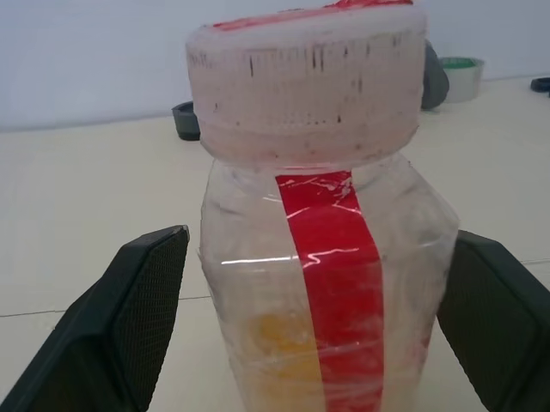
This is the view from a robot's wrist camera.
Query: Less than 6.3 cm between the lens and the surface at [176, 242]?
A: Yes
B: No
Result: B: No
Query: Is the distance from the camera to the surface at [27, 306] greater than the distance to the surface at [494, 295]?
A: Yes
B: No
Result: A: Yes
Query: Between the surface at [114, 380] and the surface at [165, 247], which is at greater depth?
A: the surface at [165, 247]
B: the surface at [114, 380]
Result: A: the surface at [165, 247]
